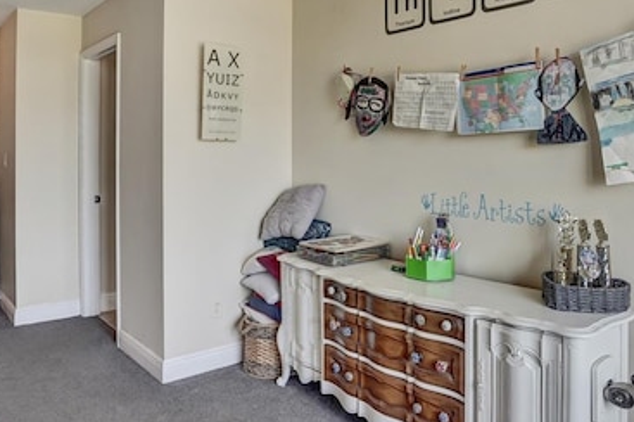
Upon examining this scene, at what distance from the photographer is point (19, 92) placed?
419cm

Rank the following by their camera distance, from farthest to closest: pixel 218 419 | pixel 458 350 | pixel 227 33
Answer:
1. pixel 227 33
2. pixel 218 419
3. pixel 458 350

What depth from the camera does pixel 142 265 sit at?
3.40m

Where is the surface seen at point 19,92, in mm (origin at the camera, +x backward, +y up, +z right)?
(-4186, 912, -2262)

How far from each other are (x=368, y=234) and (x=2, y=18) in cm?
350

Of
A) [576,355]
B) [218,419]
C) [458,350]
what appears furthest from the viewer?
[218,419]

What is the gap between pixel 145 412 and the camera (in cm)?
284

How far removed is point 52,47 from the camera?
4.25m

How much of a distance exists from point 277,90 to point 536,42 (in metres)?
1.75

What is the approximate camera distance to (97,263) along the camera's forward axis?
14.9 feet

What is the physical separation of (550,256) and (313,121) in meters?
1.71

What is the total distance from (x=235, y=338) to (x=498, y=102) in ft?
6.97

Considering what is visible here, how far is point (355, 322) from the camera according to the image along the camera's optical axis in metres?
2.54

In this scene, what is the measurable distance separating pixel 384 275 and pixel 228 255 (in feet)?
3.91

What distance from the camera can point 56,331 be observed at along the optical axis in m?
4.12

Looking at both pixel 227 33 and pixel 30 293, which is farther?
pixel 30 293

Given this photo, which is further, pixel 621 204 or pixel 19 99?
pixel 19 99

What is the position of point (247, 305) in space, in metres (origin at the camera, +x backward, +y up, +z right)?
(-3.38, -0.56, -0.41)

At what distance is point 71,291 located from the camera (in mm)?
4495

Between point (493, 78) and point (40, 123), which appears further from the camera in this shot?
point (40, 123)

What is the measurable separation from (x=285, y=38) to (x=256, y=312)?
175cm

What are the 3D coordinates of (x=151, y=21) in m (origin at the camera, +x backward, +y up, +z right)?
(-3.21, 1.13, -0.98)

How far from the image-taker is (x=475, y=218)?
8.27 ft
